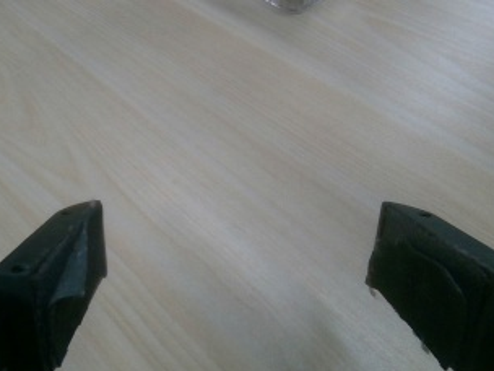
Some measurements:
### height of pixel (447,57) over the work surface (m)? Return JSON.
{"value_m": 0.000}

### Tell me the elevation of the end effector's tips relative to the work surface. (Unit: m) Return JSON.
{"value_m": 0.037}

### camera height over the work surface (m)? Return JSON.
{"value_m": 0.138}

